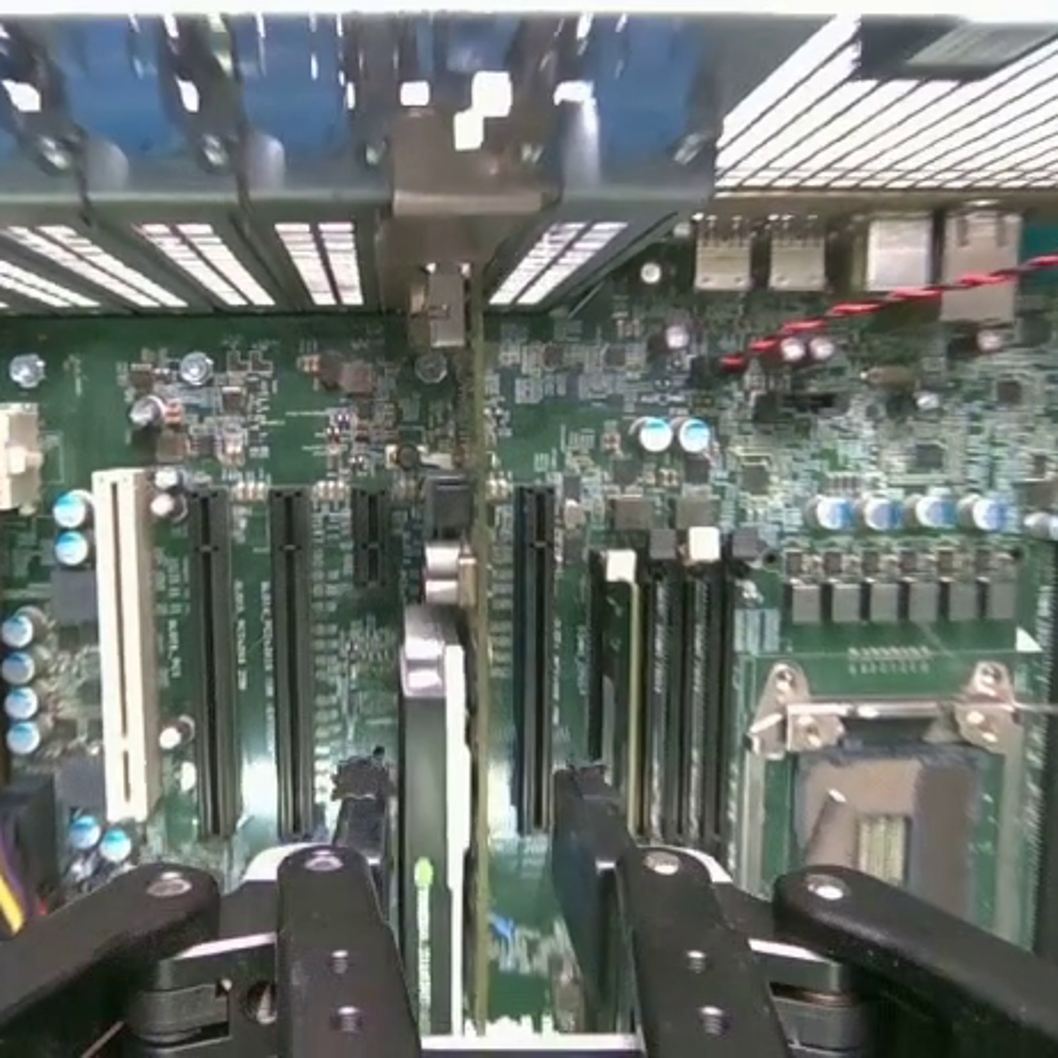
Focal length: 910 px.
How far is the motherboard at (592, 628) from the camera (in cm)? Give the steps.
True span ≈ 27.3 cm
Endpoints: (2, 672), (1051, 594)
Span in pixels = √((1051 − 2)² + (672 − 594)²) = 1052 px
Depth = focal length × true span / span in pixels = 910 × 27.3 / 1052 = 23.6 cm
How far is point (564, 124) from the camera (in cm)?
11.6
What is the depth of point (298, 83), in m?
0.102
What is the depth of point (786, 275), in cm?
21.3
